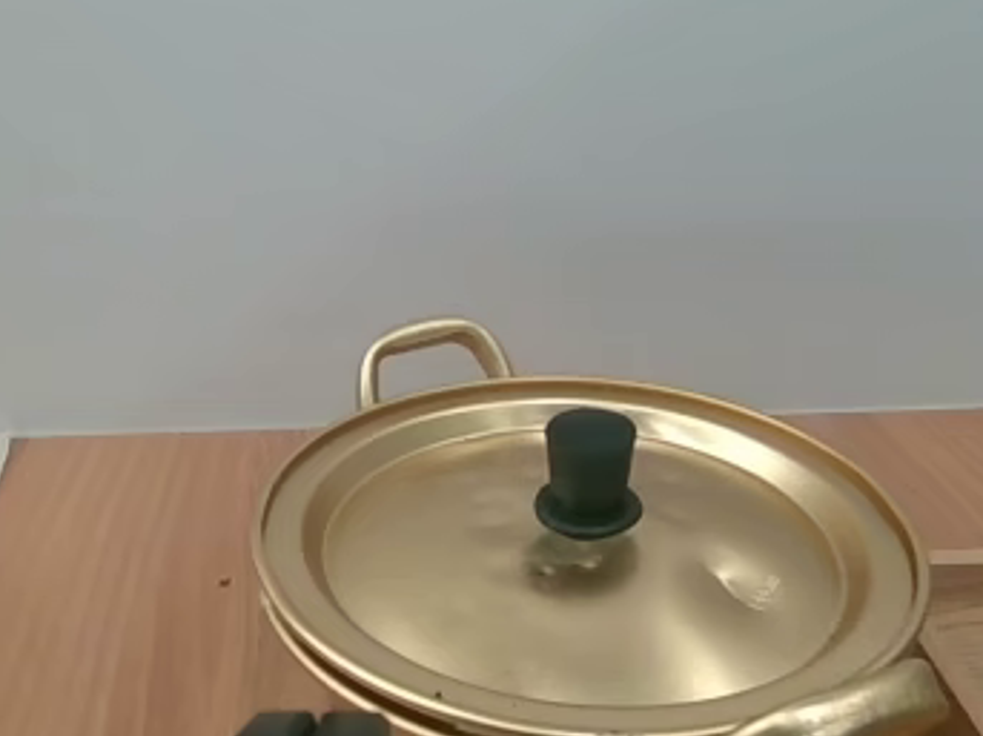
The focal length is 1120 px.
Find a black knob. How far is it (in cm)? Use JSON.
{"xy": [586, 499], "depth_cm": 27.7}
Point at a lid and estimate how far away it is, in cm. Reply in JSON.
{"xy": [657, 568], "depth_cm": 26.9}
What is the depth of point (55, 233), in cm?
44.9
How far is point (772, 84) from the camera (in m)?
0.433
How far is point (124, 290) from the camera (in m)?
0.463
